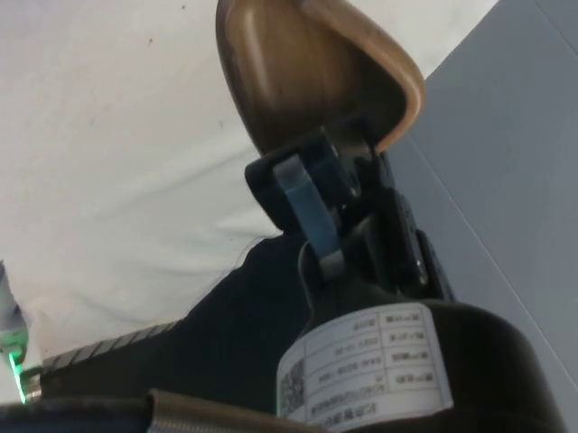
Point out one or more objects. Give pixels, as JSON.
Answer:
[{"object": "cup", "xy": [312, 76]}]

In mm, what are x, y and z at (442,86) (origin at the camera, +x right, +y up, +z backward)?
(345, 320, -1256)

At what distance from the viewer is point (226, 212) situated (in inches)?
28.68

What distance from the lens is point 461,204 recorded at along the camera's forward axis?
4.272ft

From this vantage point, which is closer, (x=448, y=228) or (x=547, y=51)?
(x=547, y=51)

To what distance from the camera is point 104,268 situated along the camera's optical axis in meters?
0.693

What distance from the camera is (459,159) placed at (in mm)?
1274

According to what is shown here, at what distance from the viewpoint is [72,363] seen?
1016 millimetres

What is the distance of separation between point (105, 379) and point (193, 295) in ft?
0.825

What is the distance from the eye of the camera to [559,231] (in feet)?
3.831

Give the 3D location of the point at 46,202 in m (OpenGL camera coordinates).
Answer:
(-0.221, 0.022, -0.500)

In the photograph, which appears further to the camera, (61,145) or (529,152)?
(529,152)

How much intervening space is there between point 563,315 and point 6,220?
3.677 feet

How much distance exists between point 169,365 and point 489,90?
0.910 m

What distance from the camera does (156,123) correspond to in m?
0.474

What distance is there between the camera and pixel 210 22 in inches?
15.60

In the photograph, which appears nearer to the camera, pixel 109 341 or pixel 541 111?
pixel 109 341

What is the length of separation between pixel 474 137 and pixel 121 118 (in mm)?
972
